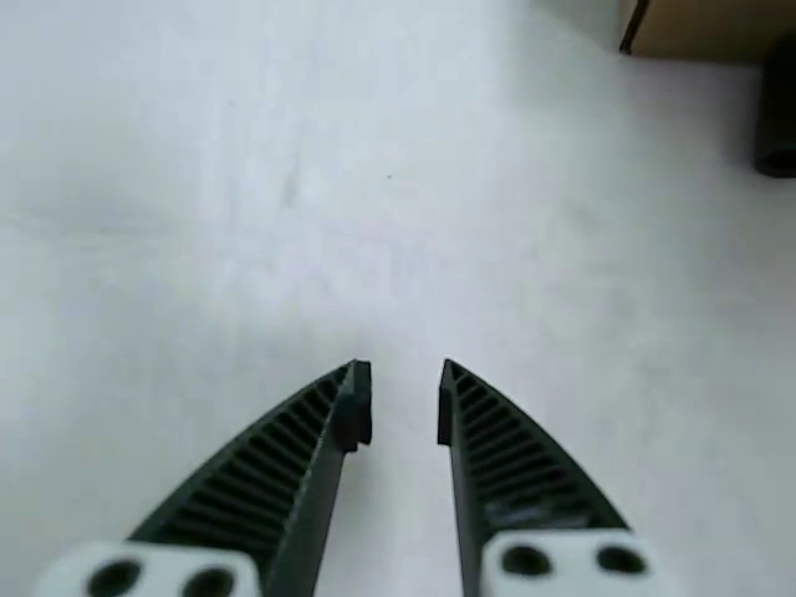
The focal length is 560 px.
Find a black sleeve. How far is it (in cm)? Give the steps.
Pixel: (776, 124)
Edge pixels: (774, 44), (774, 177)
Size in pixels = 177 − 44 = 133 px
Real size ≈ 3.9 cm
Depth = focal length × real size / size in pixels = 560 × 3.9 / 133 = 16.4 cm
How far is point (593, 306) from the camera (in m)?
0.160
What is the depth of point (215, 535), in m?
0.080
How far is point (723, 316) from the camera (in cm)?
15.6
